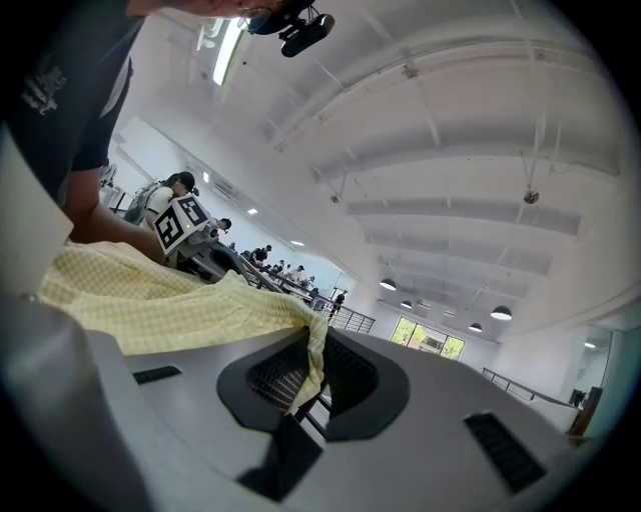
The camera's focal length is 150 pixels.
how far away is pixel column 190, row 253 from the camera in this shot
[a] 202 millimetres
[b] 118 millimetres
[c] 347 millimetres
[a] 202 millimetres
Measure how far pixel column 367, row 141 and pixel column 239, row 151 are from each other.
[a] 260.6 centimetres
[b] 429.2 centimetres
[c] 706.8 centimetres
[a] 260.6 centimetres
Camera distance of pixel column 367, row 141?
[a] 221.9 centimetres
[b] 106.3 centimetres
[a] 221.9 centimetres
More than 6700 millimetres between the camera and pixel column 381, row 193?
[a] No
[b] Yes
[a] No
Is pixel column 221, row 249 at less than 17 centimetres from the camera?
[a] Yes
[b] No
[b] No
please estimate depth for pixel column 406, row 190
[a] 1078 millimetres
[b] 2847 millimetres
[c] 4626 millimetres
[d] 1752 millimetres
[b] 2847 millimetres
